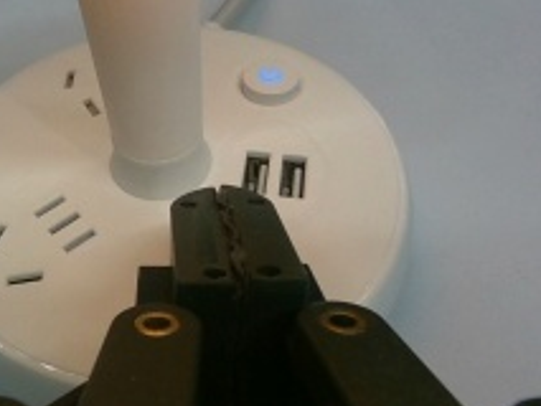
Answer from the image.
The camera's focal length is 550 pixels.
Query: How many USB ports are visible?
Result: Two USB ports.
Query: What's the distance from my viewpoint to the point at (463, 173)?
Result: 181 mm.
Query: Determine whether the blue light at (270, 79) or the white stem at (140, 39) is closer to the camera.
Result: The white stem.
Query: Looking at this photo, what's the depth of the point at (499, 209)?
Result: 173 mm.
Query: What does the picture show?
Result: A black gripper with closed jaws is in front of a round white base that has power sockets, USB ports, a lit button and an upright white stem.
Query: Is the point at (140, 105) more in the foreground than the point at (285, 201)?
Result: Yep.
